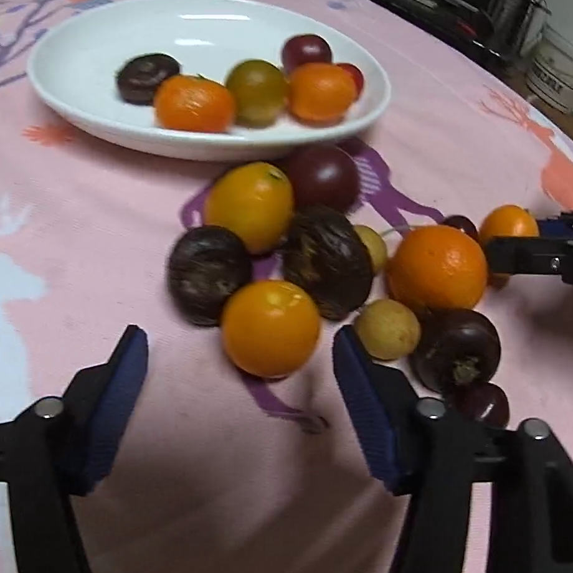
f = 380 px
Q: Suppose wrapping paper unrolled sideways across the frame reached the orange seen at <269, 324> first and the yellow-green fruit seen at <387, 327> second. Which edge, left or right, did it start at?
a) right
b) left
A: b) left
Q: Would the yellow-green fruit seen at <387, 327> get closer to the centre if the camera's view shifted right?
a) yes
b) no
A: a) yes
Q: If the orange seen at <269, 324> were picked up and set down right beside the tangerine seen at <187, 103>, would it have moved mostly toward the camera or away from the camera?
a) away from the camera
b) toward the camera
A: a) away from the camera
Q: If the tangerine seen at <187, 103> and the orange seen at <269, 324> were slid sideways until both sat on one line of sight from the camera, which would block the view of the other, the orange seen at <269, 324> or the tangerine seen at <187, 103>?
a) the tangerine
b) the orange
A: b) the orange
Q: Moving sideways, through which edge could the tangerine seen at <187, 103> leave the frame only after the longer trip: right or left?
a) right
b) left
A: a) right
